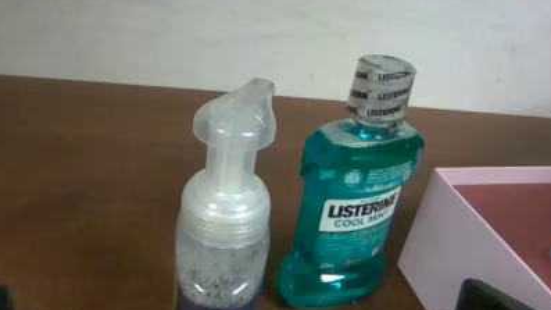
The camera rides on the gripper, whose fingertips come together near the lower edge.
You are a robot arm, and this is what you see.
- How close are the fingertips to the mouthwash bottle at (353, 223), distance-wise (cm)?
- 19.0 centimetres
